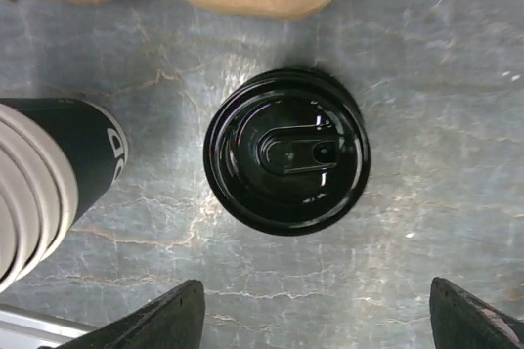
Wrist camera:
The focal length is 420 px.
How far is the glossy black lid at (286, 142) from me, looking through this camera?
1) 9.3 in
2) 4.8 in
1
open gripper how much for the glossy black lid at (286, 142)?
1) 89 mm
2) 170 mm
1
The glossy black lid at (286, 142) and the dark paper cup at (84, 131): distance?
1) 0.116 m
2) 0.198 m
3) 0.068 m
1
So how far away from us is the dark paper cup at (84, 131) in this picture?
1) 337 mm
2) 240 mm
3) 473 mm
2
